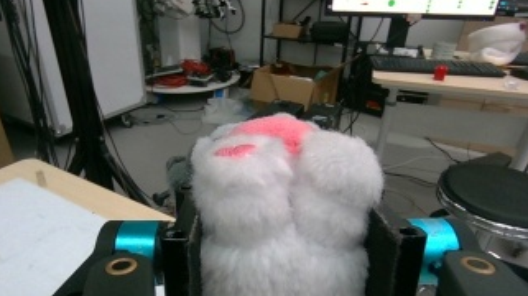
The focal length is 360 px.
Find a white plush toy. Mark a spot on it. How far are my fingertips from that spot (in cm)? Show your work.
Where the fingertips would meet: at (267, 212), depth ≈ 11.2 cm
White plush toy: at (288, 180), depth ≈ 8.5 cm
Forward = object depth - fingertip depth = 8.5 - 11.2 = -2.7 cm
Right of the fingertips ≈ 0.3 cm
Down from the fingertips ≈ -0.9 cm
Distance = √(forward² + right² + down²) = √((-2.7)² + 0.3² + (-0.9)²) = 2.9 cm
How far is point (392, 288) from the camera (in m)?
0.078
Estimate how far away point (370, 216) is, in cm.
8.7
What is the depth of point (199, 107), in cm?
281.6
